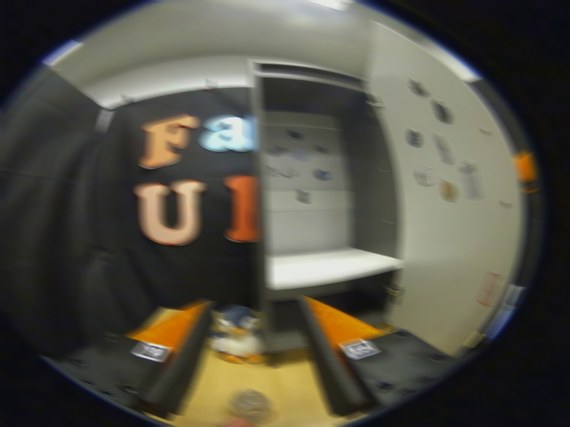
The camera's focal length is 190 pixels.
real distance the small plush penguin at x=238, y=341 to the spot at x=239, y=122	103.9 centimeters.
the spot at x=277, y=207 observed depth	64.3 centimeters.
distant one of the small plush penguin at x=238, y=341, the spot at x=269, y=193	The spot at x=269, y=193.
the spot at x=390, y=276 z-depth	43.8 centimeters.
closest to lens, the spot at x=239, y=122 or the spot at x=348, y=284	The spot at x=348, y=284.
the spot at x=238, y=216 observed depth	77.7 centimeters.
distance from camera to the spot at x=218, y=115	83.1 centimeters.
